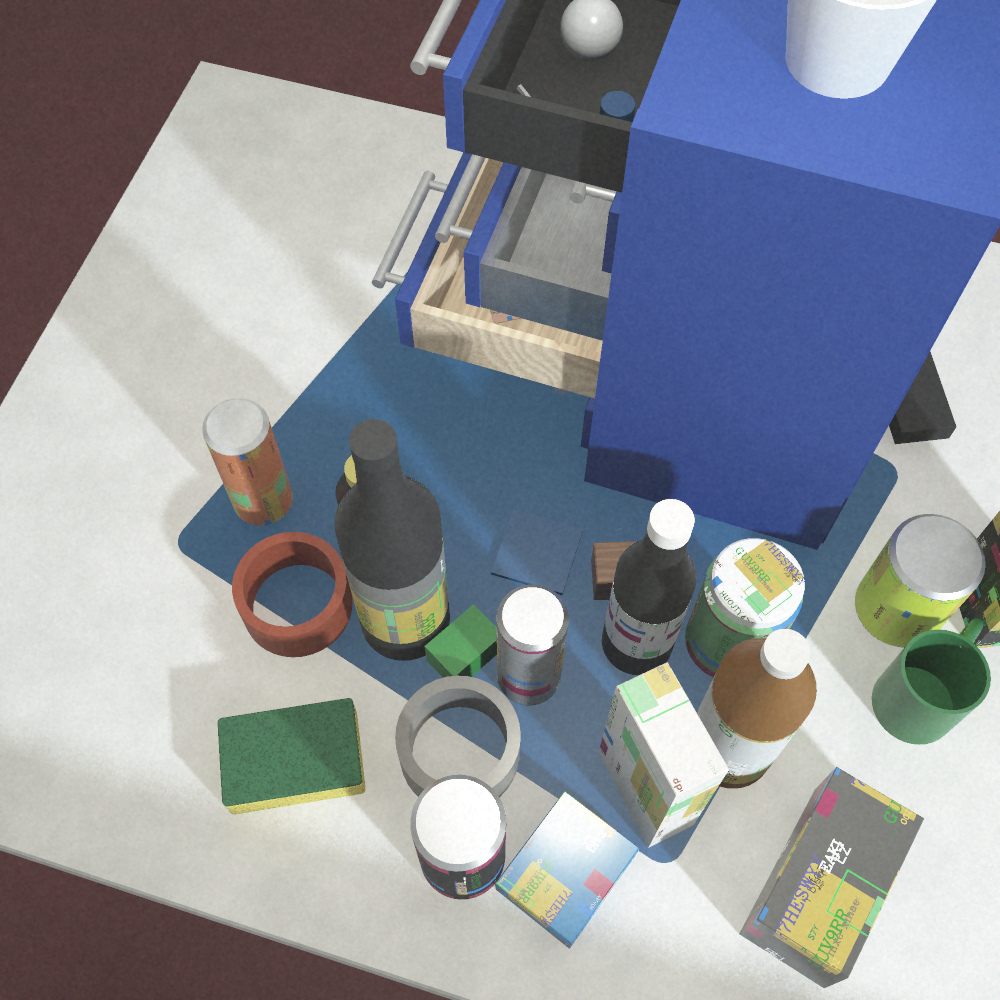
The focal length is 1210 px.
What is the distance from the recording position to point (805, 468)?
3.129ft

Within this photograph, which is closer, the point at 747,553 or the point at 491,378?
the point at 747,553

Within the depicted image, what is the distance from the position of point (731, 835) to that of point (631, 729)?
6.93 inches

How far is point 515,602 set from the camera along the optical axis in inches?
35.07

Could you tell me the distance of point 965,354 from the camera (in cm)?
115.4

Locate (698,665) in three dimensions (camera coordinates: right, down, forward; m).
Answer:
(0.164, 0.137, 1.000)

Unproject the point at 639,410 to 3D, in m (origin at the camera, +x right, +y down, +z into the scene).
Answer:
(0.111, -0.071, 0.960)

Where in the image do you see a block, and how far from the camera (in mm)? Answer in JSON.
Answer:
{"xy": [463, 645], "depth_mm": 981}

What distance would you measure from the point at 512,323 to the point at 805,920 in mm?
529

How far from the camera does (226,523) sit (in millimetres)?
1070

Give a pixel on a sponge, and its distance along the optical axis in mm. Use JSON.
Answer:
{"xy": [290, 756], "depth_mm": 940}

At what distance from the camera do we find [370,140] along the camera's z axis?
1.28 metres

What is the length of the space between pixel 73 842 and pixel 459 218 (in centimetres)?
59.5

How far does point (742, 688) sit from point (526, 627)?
16.2 cm

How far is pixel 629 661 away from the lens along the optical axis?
98.1cm

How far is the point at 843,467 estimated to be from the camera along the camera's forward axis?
93.5 centimetres

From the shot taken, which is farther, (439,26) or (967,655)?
(967,655)

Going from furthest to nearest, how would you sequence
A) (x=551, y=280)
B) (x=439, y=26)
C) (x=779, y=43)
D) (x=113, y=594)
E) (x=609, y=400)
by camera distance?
(x=113, y=594), (x=609, y=400), (x=551, y=280), (x=439, y=26), (x=779, y=43)

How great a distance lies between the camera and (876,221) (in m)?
0.70
